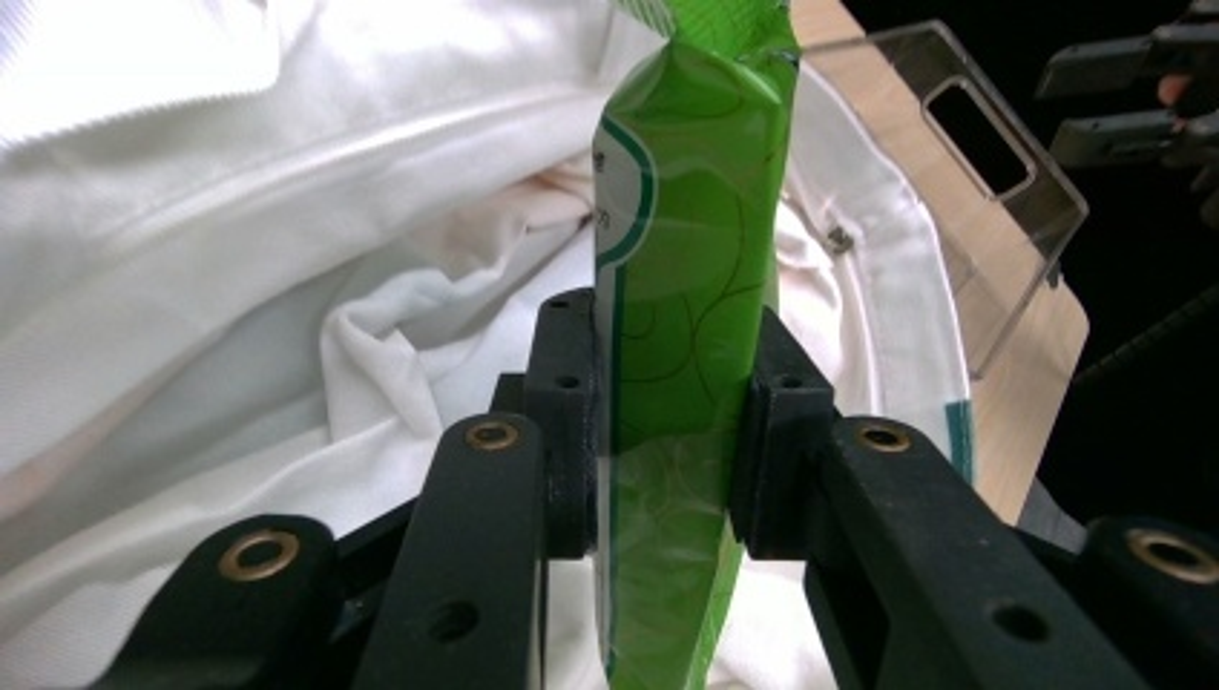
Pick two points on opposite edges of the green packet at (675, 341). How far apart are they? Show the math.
Actual span ~ 2.1 cm
Edge pixels: (598, 333), (755, 350)
Apparent span = sqrt((755 - 598)**2 + (350 - 333)**2) = 158 px
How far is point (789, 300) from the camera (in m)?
0.22
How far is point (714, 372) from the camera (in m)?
0.08
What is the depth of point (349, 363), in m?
0.17
